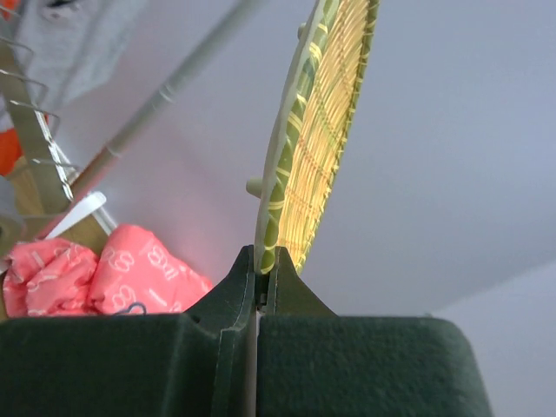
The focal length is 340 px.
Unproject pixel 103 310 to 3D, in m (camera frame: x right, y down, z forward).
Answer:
(-0.271, 0.154, 0.519)

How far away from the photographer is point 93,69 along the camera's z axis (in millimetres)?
484

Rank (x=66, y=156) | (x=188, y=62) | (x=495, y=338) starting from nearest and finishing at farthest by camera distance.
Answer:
(x=188, y=62)
(x=495, y=338)
(x=66, y=156)

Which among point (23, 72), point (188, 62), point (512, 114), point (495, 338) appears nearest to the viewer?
point (23, 72)

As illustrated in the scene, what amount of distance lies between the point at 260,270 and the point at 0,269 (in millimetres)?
537

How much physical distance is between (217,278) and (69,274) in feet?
0.909

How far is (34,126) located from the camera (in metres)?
0.222

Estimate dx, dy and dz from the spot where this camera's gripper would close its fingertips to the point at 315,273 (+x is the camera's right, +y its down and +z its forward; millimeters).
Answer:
(73, 100, 500)

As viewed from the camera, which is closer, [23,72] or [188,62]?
[23,72]

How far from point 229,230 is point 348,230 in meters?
0.228

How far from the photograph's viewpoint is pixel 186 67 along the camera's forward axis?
1.249ft

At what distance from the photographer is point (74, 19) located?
1.150 ft

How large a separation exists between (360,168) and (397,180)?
0.064 m

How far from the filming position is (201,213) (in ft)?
2.198

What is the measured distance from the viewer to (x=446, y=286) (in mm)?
595

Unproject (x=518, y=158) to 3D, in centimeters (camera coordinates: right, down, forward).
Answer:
(36.2, -7.9, 51.3)

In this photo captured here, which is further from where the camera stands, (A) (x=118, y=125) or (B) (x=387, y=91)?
(A) (x=118, y=125)

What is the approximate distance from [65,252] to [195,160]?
0.263 m

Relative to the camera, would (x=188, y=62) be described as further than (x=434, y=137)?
No

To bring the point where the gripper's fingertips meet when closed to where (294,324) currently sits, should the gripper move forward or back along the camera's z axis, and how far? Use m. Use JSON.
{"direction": "back", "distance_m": 0.116}

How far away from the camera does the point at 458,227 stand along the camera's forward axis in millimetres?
562

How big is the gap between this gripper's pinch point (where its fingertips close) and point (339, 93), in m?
0.100

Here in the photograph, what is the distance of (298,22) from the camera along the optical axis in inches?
20.98

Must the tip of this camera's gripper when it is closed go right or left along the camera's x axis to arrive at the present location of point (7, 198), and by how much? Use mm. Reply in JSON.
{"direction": "left", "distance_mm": 108}

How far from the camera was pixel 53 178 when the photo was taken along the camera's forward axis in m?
0.213

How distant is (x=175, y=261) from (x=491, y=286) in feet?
1.886

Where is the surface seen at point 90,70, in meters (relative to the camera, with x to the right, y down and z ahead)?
(-0.269, -0.198, 0.478)
